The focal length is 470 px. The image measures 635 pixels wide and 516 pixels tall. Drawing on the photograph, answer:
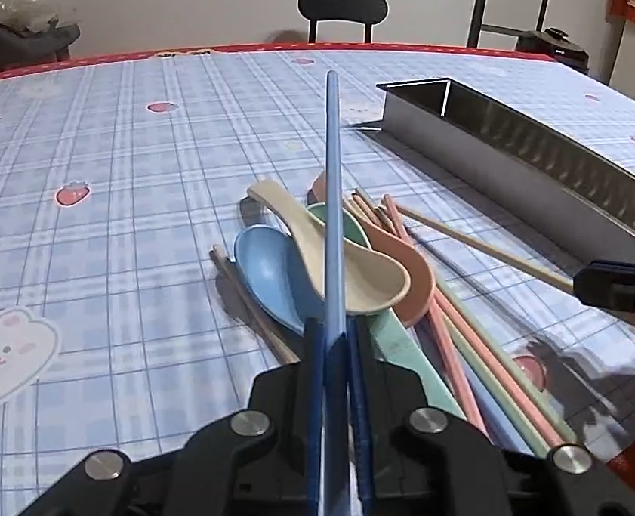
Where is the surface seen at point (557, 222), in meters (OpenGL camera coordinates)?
(0.159, 0.021, -0.279)

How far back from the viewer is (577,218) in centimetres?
26.3

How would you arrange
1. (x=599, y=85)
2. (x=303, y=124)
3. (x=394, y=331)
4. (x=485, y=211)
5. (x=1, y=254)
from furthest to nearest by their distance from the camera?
(x=599, y=85)
(x=303, y=124)
(x=485, y=211)
(x=1, y=254)
(x=394, y=331)

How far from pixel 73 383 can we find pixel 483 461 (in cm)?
17.2

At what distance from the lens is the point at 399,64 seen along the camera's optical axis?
59.8 centimetres

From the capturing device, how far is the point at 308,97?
458 millimetres

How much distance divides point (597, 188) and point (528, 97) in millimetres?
289

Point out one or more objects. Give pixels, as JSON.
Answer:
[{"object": "blue chopstick", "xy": [332, 188]}]

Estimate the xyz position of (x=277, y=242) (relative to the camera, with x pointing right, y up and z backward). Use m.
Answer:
(-0.020, 0.008, -0.237)

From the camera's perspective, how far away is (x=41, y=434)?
155 mm

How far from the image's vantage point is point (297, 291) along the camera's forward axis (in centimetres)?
21.8

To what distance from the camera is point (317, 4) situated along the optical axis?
3.744 feet

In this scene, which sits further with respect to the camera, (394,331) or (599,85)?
(599,85)

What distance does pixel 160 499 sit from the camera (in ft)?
0.219

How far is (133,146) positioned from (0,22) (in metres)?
0.825

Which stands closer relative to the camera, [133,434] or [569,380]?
[133,434]

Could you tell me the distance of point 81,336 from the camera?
198mm

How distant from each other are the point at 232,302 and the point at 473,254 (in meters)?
0.146
